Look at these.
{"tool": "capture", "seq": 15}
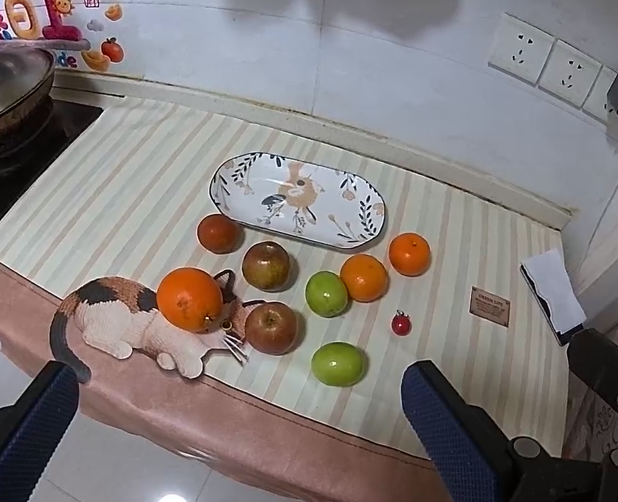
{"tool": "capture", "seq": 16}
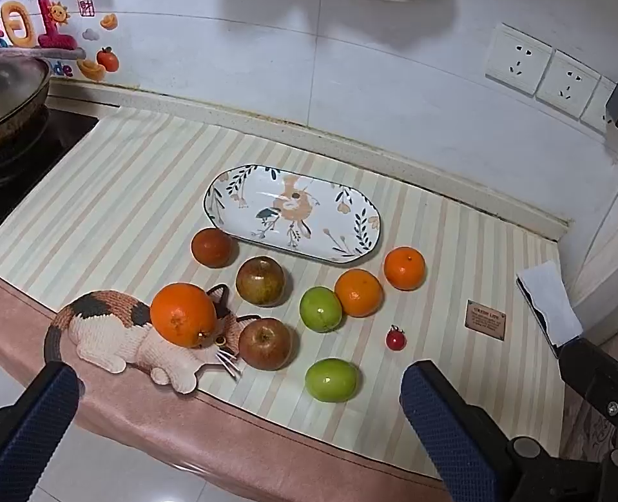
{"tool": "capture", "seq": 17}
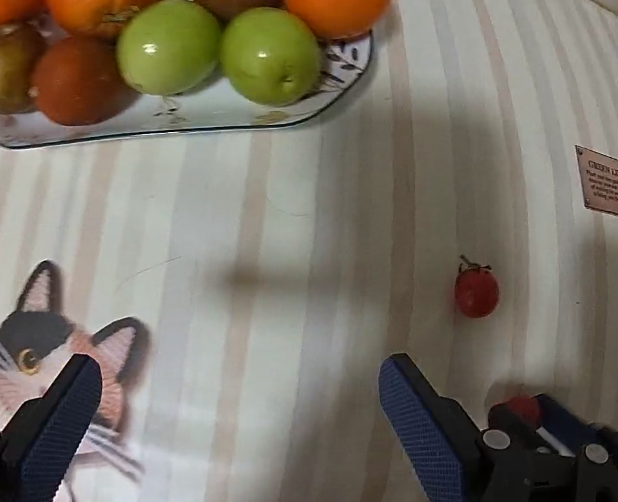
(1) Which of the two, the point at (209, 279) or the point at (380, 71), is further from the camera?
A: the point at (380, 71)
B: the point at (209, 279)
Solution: A
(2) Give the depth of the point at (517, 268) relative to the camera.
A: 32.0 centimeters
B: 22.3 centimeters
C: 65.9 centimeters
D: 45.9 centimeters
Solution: B
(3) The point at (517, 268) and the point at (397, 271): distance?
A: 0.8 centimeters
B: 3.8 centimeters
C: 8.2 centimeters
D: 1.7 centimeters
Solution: C
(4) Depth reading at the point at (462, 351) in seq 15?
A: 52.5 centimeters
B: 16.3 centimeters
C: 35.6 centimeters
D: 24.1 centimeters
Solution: A
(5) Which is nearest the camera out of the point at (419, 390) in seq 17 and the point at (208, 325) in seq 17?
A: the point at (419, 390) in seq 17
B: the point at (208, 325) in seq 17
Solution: A
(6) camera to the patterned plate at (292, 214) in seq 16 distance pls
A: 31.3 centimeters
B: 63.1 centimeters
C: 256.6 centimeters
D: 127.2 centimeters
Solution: B
